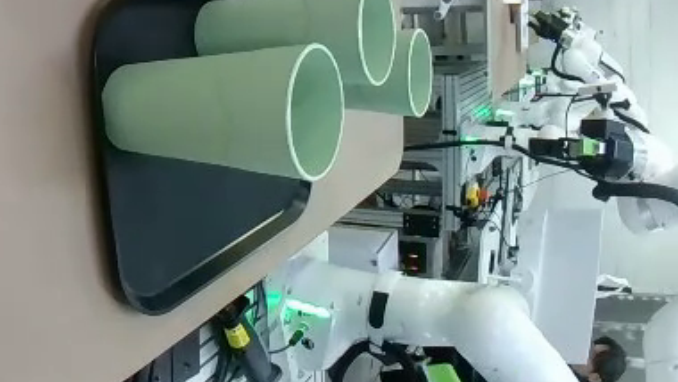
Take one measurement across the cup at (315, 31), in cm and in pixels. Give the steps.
Real size ≈ 17.1 cm
Endpoints: (195, 31), (395, 31)
Size in the image = 395 - 195 = 200 px
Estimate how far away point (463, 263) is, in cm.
292.0
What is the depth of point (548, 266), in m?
2.451
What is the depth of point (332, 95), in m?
0.443
